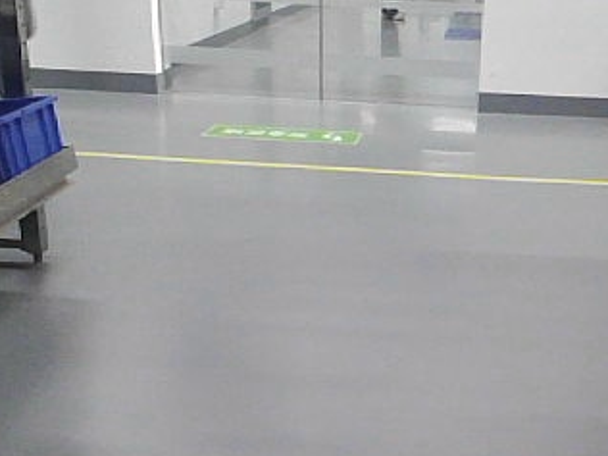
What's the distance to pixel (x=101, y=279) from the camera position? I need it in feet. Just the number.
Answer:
9.2
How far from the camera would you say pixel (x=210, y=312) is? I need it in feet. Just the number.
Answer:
8.5
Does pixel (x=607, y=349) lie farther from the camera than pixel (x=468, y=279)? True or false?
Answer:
False.
